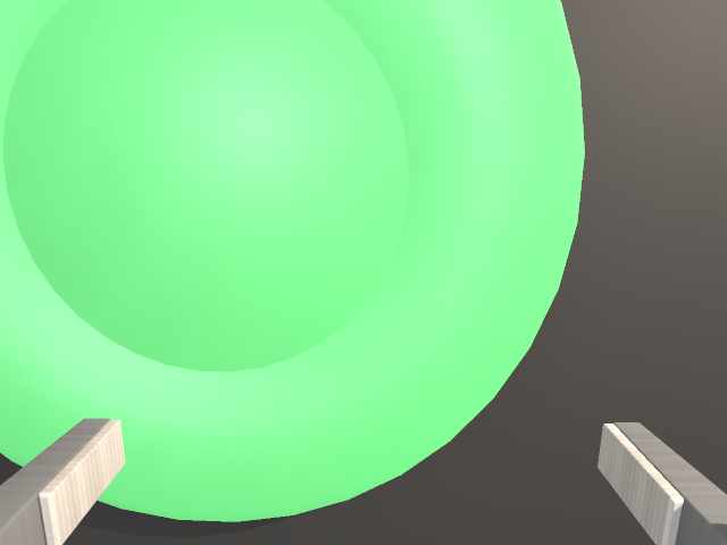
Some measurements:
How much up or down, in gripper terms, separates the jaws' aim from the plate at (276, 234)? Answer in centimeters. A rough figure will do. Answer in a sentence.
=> Relative to where the jaws point in the wrist view, the plate is 3 centimetres up.
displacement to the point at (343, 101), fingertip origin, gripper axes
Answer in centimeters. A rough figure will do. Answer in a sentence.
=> Relative to the jaws and in their own frame, the point at (343, 101) is 1 centimetre left, 7 centimetres up and 8 centimetres forward.
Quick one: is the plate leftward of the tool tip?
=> Yes.
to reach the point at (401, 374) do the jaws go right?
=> Yes.
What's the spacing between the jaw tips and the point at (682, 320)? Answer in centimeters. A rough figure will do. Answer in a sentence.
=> The point at (682, 320) sits 14 centimetres from the gripper's fingertips.
